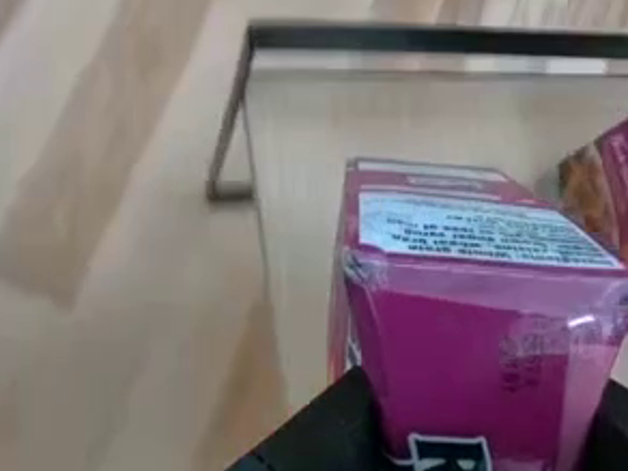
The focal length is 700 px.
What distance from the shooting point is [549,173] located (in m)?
0.28

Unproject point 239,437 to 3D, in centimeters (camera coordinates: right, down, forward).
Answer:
(-3.9, 10.9, 37.2)

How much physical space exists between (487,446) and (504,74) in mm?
232

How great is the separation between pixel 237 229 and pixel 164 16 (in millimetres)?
137

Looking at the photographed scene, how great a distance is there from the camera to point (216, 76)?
1.390 feet

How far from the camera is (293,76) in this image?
0.868 feet

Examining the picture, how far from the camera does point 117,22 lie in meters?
0.42

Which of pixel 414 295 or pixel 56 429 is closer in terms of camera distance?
pixel 414 295

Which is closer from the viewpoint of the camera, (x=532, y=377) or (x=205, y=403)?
(x=532, y=377)

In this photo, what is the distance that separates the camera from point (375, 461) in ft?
0.29

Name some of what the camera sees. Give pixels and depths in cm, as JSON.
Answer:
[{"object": "pink cereal box", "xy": [472, 383], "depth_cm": 8.4}]

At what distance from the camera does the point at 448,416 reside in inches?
3.32

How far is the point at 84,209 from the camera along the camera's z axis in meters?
0.39

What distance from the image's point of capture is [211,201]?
1.315ft

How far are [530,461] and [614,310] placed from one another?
22 millimetres

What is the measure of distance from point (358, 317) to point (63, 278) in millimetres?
318

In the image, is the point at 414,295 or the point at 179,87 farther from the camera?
the point at 179,87

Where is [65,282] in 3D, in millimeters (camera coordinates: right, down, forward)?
(-127, 25, 375)
